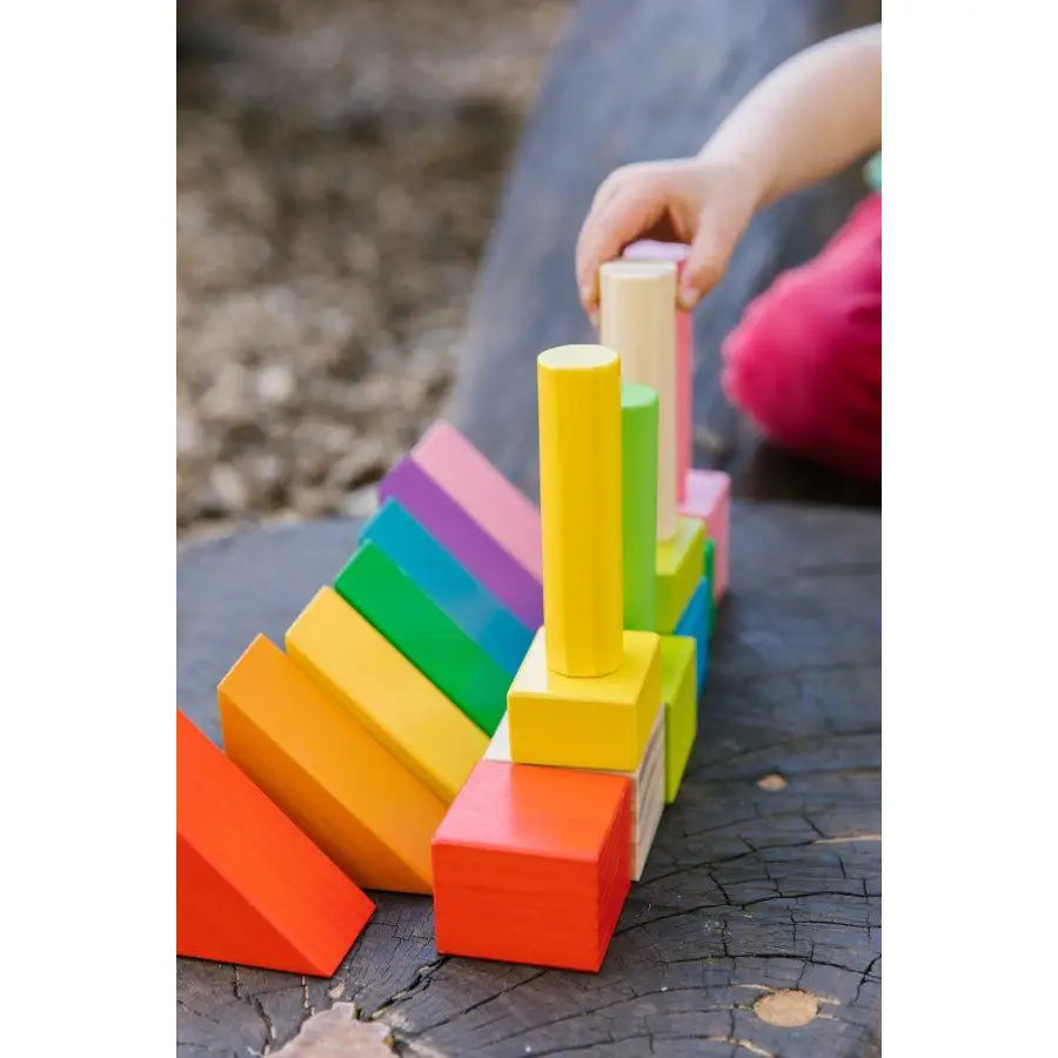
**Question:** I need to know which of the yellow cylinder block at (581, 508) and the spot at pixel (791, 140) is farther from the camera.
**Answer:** the spot at pixel (791, 140)

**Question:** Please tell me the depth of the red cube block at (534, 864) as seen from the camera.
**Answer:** 29.6 in

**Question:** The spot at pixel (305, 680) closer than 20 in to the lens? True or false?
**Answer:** false

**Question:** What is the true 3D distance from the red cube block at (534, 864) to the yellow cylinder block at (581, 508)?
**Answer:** 4.8 in

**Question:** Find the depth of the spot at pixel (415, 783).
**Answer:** 32.4 in

